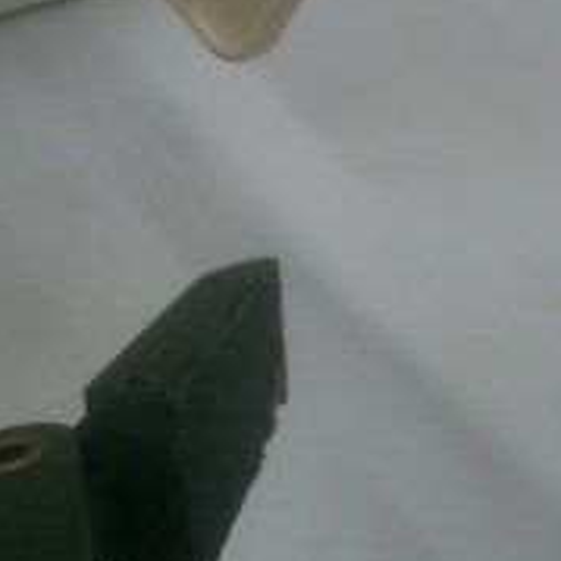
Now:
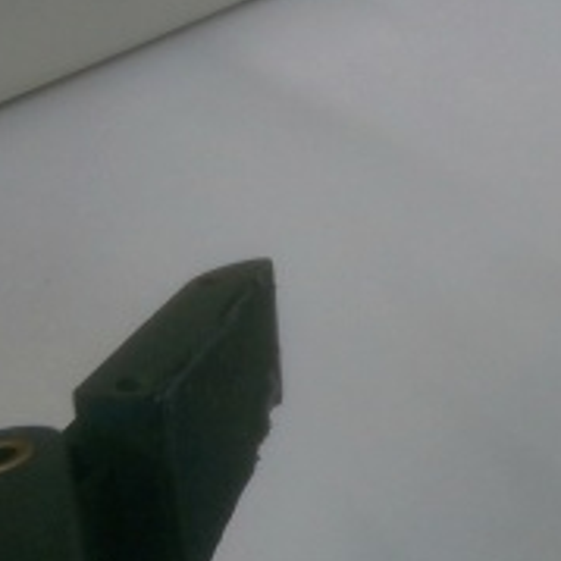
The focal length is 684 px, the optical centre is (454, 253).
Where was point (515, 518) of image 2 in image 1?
[533, 552]
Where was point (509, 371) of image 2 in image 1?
[542, 389]
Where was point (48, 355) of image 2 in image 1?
[55, 301]
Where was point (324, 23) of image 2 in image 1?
out of view
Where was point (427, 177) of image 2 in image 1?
[476, 159]
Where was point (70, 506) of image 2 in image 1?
on the gripper
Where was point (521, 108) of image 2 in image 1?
out of view
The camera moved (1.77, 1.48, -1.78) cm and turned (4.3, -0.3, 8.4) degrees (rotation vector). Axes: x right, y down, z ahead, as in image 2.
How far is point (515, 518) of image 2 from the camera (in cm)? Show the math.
Match in image 1: (533, 552)
Lens distortion: small
Without the rotation = (533, 552) rotated by (-4.3, 0.3, -8.4) degrees = (588, 600)
Parallax in y = 600 - 518 = 82 px
Pixels from centre = 600 - 253 = 347 px
Depth = (focal length · move down - pixels from centre · move ahead) / parallax = (684 · 1.48 - 347 · (-1.78)) / 82 = (1012.32 - (-617.66)) / 82 = 1629.98 / 82 = 19.9 cm
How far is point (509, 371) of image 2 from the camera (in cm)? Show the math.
Match in image 1: (542, 389)
Lens distortion: small
Without the rotation = (542, 389) rotated by (-4.3, 0.3, -8.4) degrees = (570, 428)
Parallax in x = 570 - 509 = 61 px
Pixels from centre = 570 - 454 = 116 px
Depth = (focal length · move right - pixels from centre · move ahead) / parallax = (684 · 1.77 - 116 · (-1.78)) / 61 = (1210.68 - (-206.48)) / 61 = 1417.16 / 61 = 23.2 cm
